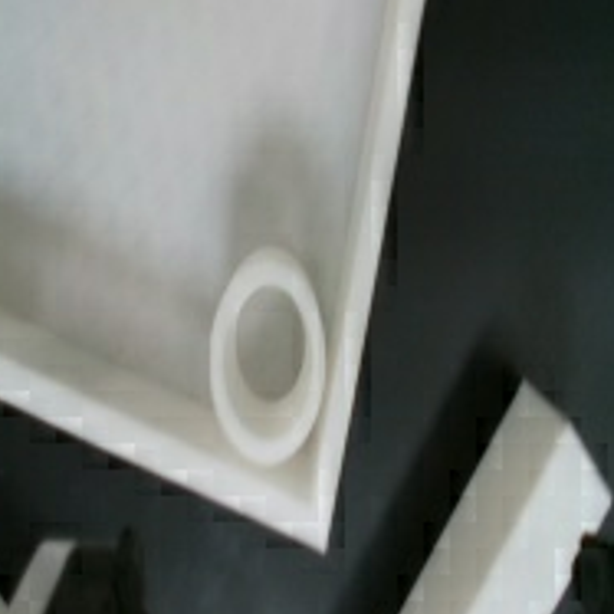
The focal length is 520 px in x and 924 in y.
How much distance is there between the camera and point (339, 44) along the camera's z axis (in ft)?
0.55

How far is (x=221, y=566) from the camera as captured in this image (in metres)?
0.18

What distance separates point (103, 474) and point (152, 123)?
68 mm

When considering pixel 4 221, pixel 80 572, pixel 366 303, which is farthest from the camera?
pixel 4 221

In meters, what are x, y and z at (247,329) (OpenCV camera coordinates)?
(-0.019, 0.004, 0.171)

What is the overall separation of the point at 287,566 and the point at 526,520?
3.14 inches

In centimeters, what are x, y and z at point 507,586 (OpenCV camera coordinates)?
(6.2, 4.9, 15.9)

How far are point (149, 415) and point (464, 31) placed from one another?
4.74 inches

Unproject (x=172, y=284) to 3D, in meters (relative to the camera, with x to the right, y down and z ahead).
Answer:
(-0.044, -0.004, 0.170)

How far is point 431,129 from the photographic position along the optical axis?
17.1 cm

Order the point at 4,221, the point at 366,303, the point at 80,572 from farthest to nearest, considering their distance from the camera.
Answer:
the point at 4,221 → the point at 366,303 → the point at 80,572

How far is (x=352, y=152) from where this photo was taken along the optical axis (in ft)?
0.56

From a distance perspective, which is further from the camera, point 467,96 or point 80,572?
point 467,96

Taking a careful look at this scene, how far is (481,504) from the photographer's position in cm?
17.3

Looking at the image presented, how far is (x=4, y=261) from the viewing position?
16.7 cm

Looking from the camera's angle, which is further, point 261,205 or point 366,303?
point 261,205

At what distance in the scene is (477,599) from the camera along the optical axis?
159mm

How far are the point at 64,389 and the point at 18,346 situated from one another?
0.063 ft

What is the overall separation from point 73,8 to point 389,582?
0.488 ft

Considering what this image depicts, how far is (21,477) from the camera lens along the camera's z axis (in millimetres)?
174

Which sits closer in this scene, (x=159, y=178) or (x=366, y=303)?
(x=366, y=303)

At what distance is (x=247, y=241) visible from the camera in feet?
0.56

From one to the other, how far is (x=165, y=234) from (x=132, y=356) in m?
0.03
